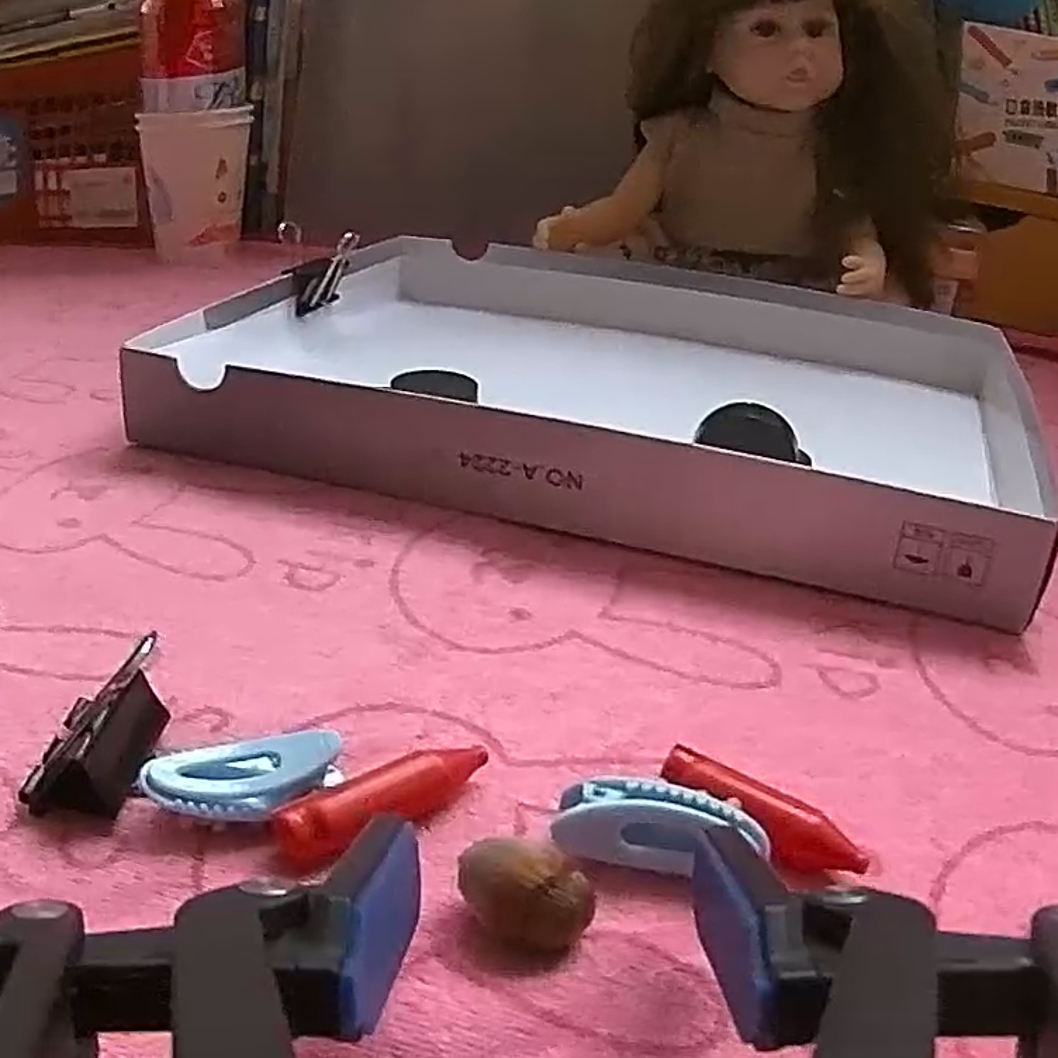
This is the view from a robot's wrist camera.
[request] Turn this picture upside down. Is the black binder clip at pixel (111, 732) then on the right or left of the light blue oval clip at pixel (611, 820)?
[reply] Right
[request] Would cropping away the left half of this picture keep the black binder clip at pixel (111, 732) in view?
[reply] No
